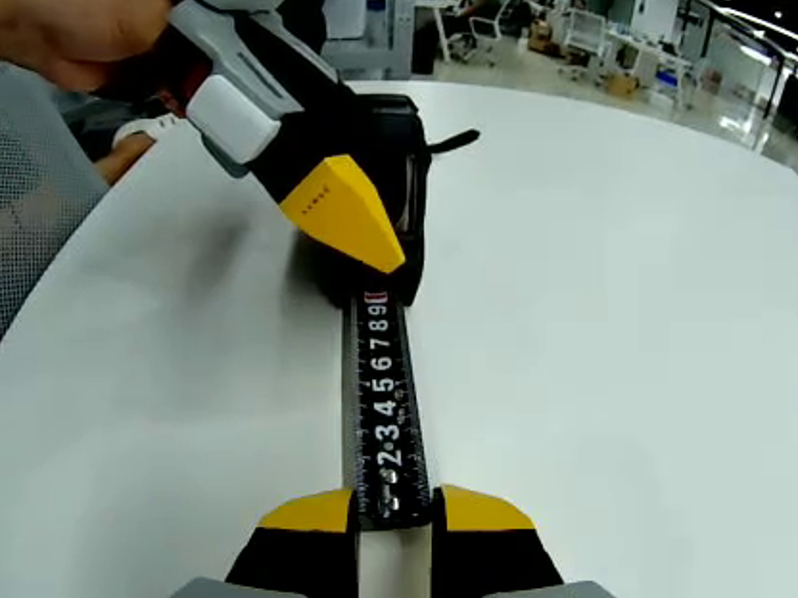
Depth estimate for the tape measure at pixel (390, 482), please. approx. 11 cm
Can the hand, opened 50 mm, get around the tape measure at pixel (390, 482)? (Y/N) Y
